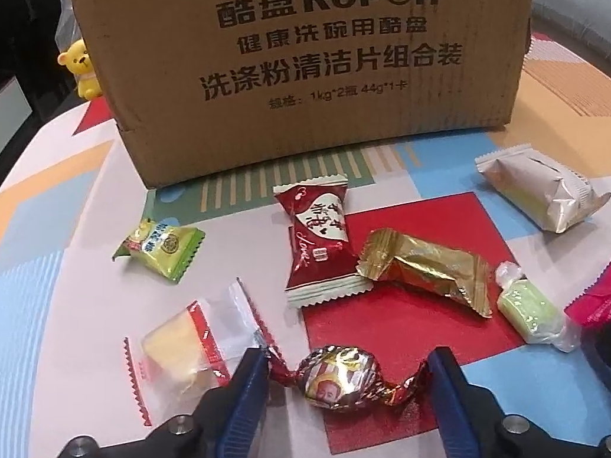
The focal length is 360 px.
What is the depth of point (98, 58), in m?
0.119
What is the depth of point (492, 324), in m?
0.133
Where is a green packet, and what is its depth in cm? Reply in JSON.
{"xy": [162, 246], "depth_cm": 15.5}
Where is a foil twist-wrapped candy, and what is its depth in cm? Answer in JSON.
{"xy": [342, 379], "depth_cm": 10.6}
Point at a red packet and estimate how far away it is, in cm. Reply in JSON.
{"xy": [318, 240], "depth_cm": 14.0}
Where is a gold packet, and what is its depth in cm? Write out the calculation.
Location: (428, 270)
Edges: (363, 246), (489, 289)
Apparent span = √((489 − 363)² + (289 − 246)²) = 133 px
Physical span ≈ 5.4 cm
Depth = focal length × physical span ÷ apparent span = 360 × 5.4 ÷ 133 = 14.6 cm
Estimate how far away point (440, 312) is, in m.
0.138
